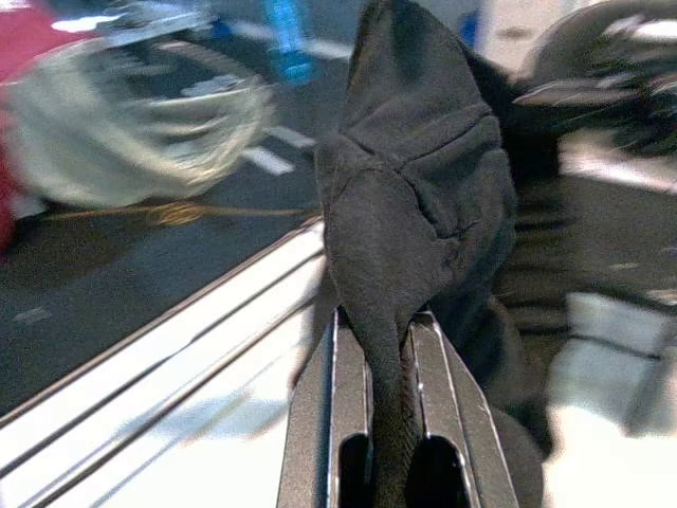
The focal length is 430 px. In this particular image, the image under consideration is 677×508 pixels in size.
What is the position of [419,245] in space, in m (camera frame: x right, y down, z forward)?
(0.019, -0.001, 0.104)

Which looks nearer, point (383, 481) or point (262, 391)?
point (383, 481)

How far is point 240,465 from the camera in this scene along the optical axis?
0.779m

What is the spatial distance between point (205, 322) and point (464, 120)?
0.968 metres

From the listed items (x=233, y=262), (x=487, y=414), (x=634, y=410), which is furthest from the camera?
(x=233, y=262)

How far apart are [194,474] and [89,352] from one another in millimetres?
403

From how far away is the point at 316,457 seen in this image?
0.061 m

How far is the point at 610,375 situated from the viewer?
0.865 metres

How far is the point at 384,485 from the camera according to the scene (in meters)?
0.070

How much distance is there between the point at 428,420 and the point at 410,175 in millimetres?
70

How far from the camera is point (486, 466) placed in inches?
2.42

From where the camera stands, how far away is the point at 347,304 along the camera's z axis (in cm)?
8.2

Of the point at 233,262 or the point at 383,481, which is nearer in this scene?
the point at 383,481

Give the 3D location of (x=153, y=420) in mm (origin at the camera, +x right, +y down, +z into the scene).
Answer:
(-370, 336, 835)

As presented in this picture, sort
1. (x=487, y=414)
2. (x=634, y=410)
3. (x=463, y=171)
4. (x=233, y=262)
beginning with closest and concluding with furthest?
(x=487, y=414) → (x=463, y=171) → (x=634, y=410) → (x=233, y=262)

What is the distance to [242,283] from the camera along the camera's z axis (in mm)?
1111

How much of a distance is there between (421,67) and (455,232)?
6.6 cm

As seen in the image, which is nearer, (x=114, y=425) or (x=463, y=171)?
(x=463, y=171)

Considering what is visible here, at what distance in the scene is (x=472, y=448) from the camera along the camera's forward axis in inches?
2.51

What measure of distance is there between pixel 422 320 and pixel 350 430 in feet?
0.090

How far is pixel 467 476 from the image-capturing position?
6.1cm

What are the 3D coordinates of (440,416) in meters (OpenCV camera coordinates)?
(0.016, 0.026, 0.067)

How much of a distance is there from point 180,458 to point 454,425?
0.867 meters
